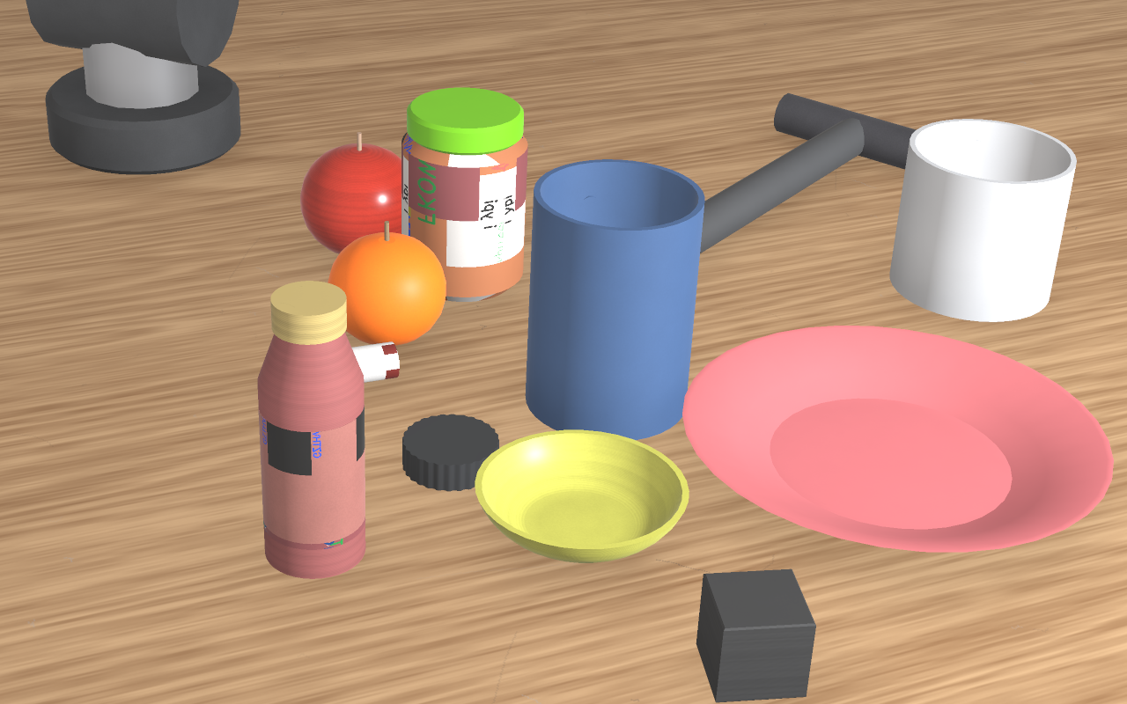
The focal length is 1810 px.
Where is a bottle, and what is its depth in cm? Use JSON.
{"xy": [312, 436], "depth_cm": 72.7}
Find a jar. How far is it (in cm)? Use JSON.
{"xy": [467, 187], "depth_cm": 94.5}
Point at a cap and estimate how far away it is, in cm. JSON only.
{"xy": [447, 451], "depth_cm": 82.7}
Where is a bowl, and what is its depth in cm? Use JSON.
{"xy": [581, 495], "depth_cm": 81.9}
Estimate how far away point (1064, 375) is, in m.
0.944
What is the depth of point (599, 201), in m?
0.889
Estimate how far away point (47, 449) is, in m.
0.839
